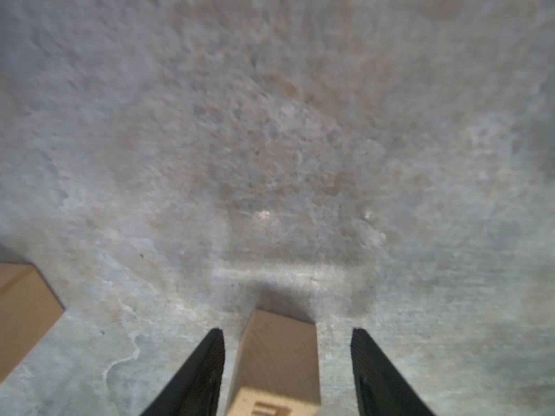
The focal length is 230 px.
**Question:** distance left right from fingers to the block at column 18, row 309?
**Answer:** 11 centimeters to the left

